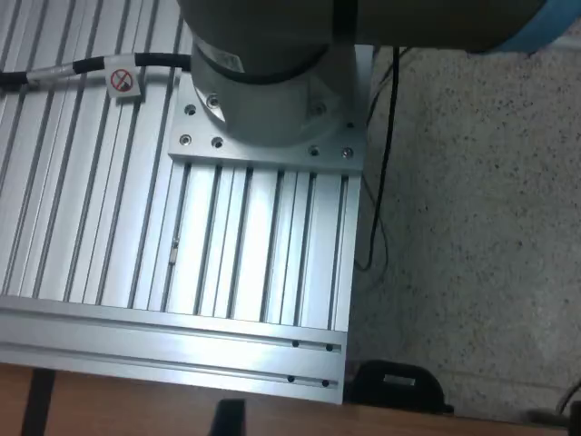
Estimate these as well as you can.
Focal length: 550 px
what depth is the spot at pixel (218, 112) at Answer: 48.8 cm
What's the depth of the spot at pixel (395, 323) in this frame? Answer: 125.6 cm
Does the gap between the lens and the spot at pixel (341, 291) exceed 20 cm? Answer: yes
How far is the spot at pixel (285, 412) from me, looking through this camera? Answer: 52.2 cm
How far is the spot at pixel (272, 275) away from the spot at pixel (322, 20)? Answer: 24.7 cm
